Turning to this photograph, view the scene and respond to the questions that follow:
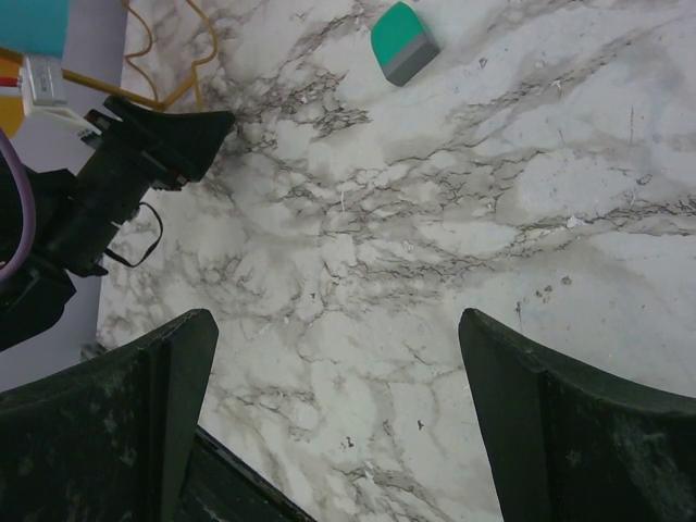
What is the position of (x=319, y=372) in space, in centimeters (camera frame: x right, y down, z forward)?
(-3.1, 10.3, 40.7)

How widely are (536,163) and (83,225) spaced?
1.215ft

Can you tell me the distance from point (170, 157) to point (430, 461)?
350 mm

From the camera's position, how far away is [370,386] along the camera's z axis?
368 mm

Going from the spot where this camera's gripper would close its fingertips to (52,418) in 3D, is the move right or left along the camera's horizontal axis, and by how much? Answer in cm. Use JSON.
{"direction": "left", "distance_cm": 4.3}

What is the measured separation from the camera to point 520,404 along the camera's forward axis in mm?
95

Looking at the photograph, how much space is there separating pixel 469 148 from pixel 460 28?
0.093m

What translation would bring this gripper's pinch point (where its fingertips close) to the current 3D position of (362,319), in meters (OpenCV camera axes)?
(0.016, 0.029, 0.226)

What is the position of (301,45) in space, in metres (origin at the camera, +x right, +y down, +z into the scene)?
(-0.050, -0.223, 0.430)

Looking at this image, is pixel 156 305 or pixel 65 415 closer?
pixel 65 415

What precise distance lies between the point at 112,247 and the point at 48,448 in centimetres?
74.2

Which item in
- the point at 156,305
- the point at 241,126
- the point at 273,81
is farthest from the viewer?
the point at 156,305

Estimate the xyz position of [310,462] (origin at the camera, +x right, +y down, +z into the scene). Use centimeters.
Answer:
(-4.0, 19.3, 41.3)

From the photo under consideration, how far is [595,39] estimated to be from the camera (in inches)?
10.30

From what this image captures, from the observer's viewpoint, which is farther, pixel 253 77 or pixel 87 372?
pixel 253 77

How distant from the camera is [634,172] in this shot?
24.8cm

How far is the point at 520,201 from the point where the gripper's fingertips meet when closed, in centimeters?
19.6

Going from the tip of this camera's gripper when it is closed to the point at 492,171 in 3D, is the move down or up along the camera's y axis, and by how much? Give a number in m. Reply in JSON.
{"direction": "up", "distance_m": 0.085}

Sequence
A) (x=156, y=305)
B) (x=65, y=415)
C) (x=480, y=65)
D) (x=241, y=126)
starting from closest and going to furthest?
(x=65, y=415)
(x=480, y=65)
(x=241, y=126)
(x=156, y=305)

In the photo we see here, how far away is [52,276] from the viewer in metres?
0.363

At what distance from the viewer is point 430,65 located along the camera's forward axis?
13.21 inches

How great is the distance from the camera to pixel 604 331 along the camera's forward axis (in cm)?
25.7

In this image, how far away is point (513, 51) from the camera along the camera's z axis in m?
0.293

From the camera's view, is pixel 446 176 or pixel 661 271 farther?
pixel 446 176

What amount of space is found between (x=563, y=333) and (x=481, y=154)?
0.135 metres

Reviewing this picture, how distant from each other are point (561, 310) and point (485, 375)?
0.594 feet

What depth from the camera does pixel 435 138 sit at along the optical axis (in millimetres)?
332
